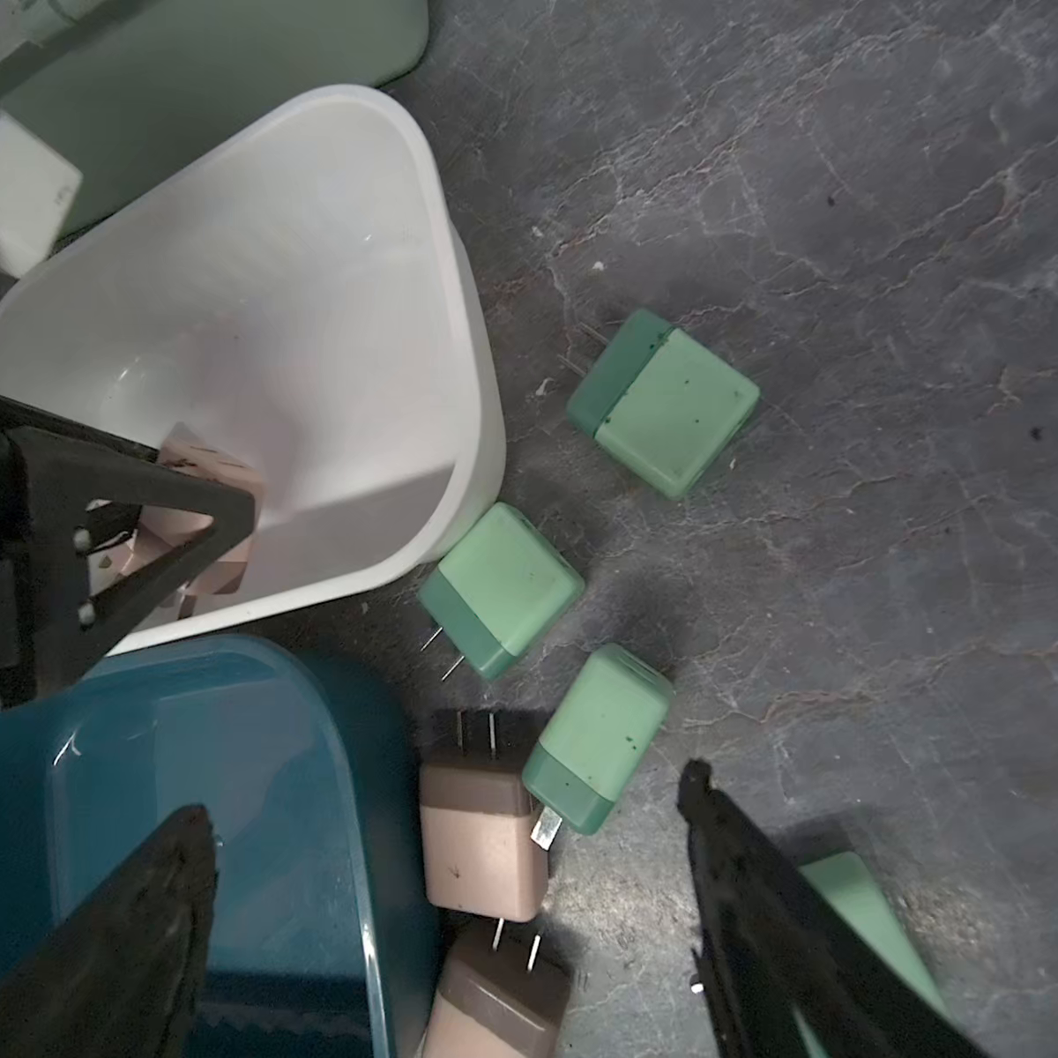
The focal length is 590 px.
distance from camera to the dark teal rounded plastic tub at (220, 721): 28 centimetres
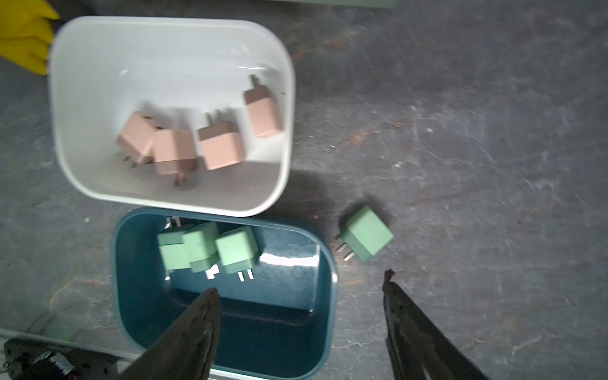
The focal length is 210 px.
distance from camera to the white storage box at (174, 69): 26 centimetres
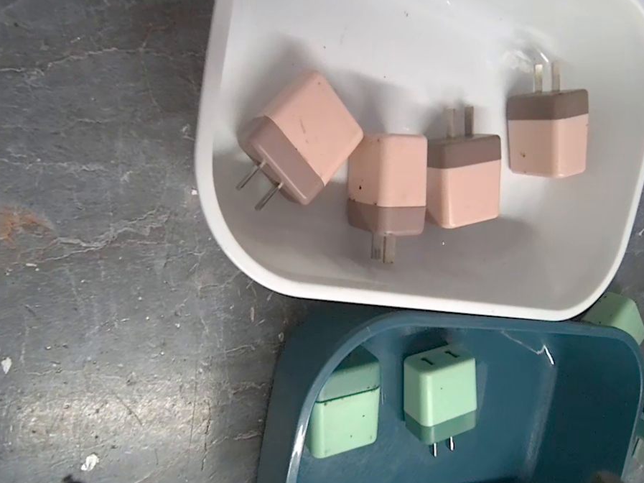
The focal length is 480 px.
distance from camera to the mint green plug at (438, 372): 29 centimetres
